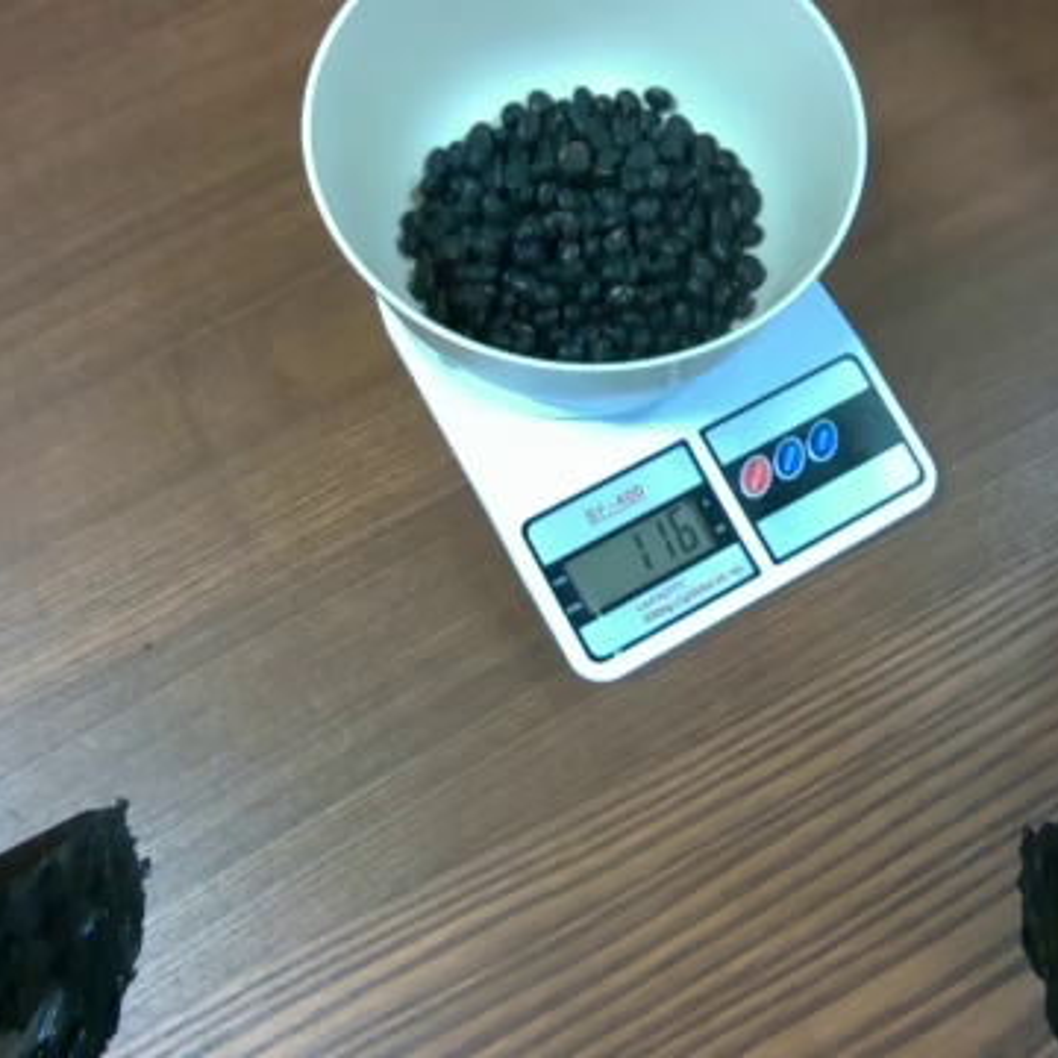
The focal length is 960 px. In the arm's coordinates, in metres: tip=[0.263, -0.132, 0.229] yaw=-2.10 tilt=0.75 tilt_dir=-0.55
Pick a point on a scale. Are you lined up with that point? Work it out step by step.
Scale: at (671, 509)
Spot straight below the gripper: (587, 831)
Error right in the image ≈ 0.027 m
Error up in the image ≈ 0.108 m
Image right, in the arm's axes = (cos(yaw), sin(yaw)) = (cos(-2.10), sin(-2.10)) = (-0.505, -0.863)
Image up, in the arm's axes = (-sin(yaw), cos(yaw)) = (0.863, -0.505)
Move = error right · image right + error up · image up = 0.027 · (-0.505, -0.863) + 0.108 · (0.863, -0.505) = (0.080, -0.078) m
Target = tip + move = (0.263, -0.132) + (0.080, -0.078) = (0.343, -0.210) m
Distance to move = √(0.080² + (-0.078)²) = 0.112 m
Lined up (within 0.02 m)? 0.112 ≥ 0.02, so no
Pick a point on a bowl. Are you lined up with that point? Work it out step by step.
Bowl: at (421, 60)
Spot straight below the gripper: (587, 831)
Error right in the image ≈ -0.061 m
Error up in the image ≈ 0.247 m
Image right, in the arm's axes = (cos(yaw), sin(yaw)) = (cos(-2.10), sin(-2.10)) = (-0.505, -0.863)
Image up, in the arm's axes = (-sin(yaw), cos(yaw)) = (0.863, -0.505)
Move = error right · image right + error up · image up = -0.061 · (-0.505, -0.863) + 0.247 · (0.863, -0.505) = (0.244, -0.072) m
Target = tip + move = (0.263, -0.132) + (0.244, -0.072) = (0.507, -0.204) m
Distance to move = √(0.244² + (-0.072)²) = 0.254 m
Lined up (within 0.02 m)? 0.254 ≥ 0.02, so no
